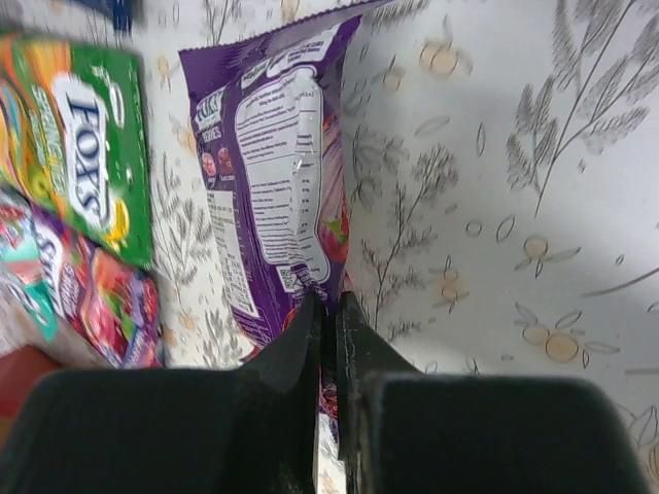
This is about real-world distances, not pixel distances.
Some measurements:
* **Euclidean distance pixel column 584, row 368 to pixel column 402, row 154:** 4 in
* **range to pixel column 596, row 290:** 6 in
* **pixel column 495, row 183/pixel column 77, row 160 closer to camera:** pixel column 495, row 183
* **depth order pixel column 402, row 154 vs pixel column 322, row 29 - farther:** pixel column 402, row 154
